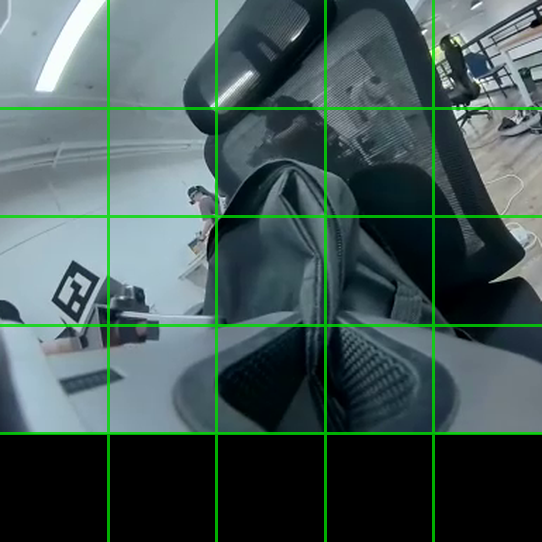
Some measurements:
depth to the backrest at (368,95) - 27.5 cm.
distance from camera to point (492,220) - 20.0 cm.
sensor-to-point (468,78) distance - 156.0 cm.
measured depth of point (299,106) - 36.0 cm.
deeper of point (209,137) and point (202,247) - Point (202,247).
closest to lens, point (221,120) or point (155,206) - Point (221,120).
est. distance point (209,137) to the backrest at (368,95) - 38.5 cm.
